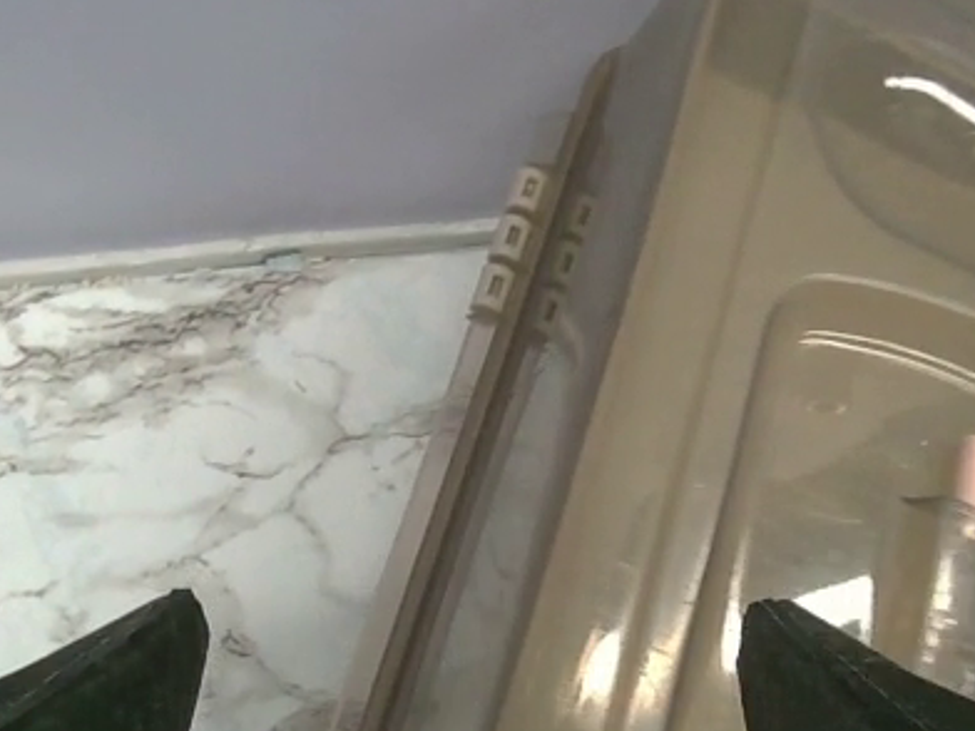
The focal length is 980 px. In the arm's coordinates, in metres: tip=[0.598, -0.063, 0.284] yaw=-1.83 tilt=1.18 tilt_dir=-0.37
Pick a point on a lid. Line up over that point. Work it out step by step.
Lid: pixel (884, 538)
Going straight down, the gripper lands at: (328, 729)
Offset right in the image ≈ 0.105 m
Offset up in the image ≈ 0.031 m
Image right, in the arm's axes = (cos(yaw), sin(yaw)) = (cos(-1.83), sin(-1.83)) = (-0.256, -0.967)
Image up, in the arm's axes = (-sin(yaw), cos(yaw)) = (0.967, -0.256)
Move = offset right × image right + offset up × image up = 0.105 × (-0.256, -0.967) + 0.031 × (0.967, -0.256) = (0.003, -0.109) m
New position = tip + move = (0.598, -0.063) + (0.003, -0.109) = (0.601, -0.172) m
Distance to move = √(0.003² + (-0.109)²) = 0.109 m
Already lined up (within 0.02 m)? 0.109 ≥ 0.02, so no
